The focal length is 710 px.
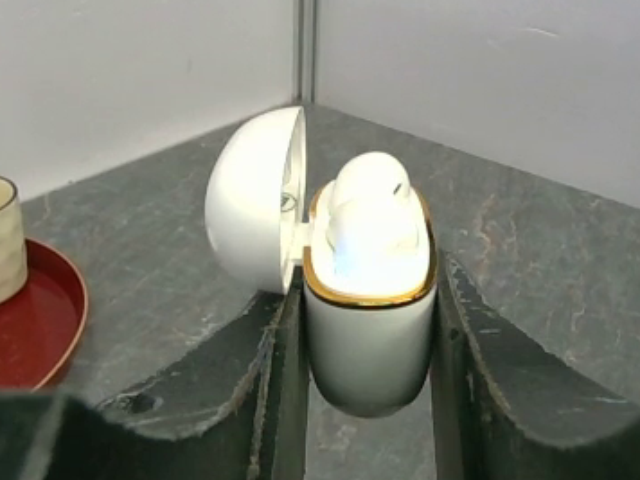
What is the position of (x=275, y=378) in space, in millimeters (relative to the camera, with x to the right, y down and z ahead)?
(-5, 17, 91)

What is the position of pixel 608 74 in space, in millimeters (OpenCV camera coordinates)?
(337, -193, 784)

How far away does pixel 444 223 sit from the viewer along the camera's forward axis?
743 mm

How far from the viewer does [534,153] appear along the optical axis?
880 millimetres

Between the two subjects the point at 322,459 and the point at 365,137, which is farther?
the point at 365,137

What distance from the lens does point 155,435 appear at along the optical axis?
0.044 metres

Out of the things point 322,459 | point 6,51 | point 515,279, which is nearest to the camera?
point 322,459

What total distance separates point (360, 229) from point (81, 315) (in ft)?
1.581

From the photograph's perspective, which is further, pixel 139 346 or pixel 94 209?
pixel 94 209

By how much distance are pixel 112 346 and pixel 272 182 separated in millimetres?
480

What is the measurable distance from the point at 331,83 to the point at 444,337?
3.225 ft

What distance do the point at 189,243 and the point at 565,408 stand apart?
64.4 cm

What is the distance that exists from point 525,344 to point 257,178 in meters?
0.053

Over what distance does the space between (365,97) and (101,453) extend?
1012mm

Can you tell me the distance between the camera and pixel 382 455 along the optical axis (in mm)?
478

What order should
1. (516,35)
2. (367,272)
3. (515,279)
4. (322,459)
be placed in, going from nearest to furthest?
(367,272) → (322,459) → (515,279) → (516,35)

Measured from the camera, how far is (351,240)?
12.3 cm

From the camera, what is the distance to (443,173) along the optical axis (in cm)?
84.9

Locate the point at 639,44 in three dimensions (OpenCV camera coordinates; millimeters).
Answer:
(359, -220, 748)

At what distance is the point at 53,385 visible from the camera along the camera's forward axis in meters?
0.519

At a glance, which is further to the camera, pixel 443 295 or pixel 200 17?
pixel 200 17

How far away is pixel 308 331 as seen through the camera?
0.124 m

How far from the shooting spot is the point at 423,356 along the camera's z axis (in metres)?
0.125
